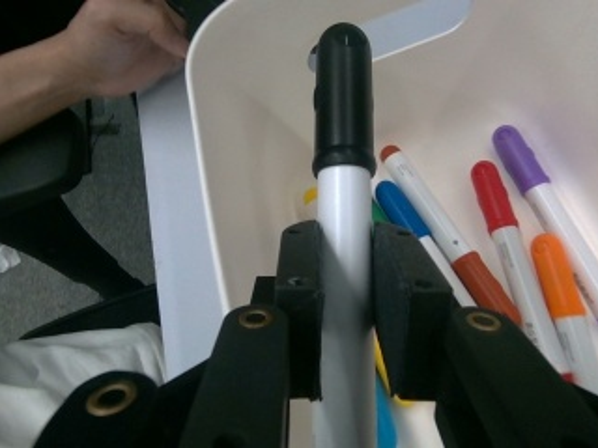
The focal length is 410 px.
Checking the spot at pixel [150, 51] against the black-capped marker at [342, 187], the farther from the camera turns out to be the spot at pixel [150, 51].
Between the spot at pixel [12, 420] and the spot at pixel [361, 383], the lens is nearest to the spot at pixel [361, 383].
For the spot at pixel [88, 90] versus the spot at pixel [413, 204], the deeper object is the spot at pixel [88, 90].
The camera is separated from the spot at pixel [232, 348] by 63 mm.
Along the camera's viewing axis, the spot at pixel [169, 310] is 280 mm out.
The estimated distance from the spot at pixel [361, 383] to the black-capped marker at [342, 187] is 48 mm.
